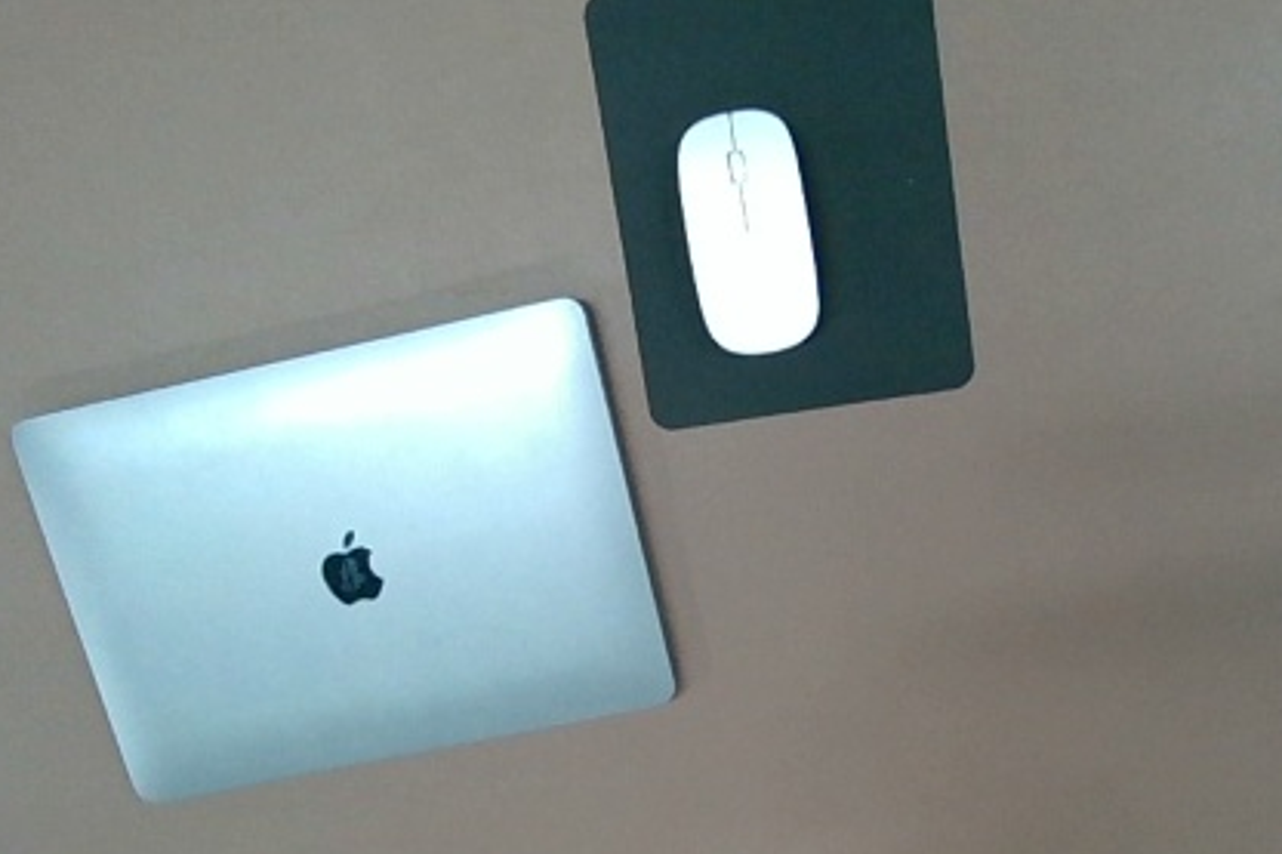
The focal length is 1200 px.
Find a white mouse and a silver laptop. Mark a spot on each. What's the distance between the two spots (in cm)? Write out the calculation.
White mouse: pixel (741, 177), depth ≈ 56.3 cm
Silver laptop: pixel (362, 553), depth ≈ 61.6 cm
Gap in the image plane ≈ 26.5 cm
Depth gap = 61.6 - 56.3 = 5.3 cm
Total distance = √(gap in the image plane² + depth gap²) = √(26.5² + 5.3²) = 27.0 cm
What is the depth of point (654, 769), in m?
0.65
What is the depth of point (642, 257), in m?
0.59
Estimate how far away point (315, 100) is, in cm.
57.5
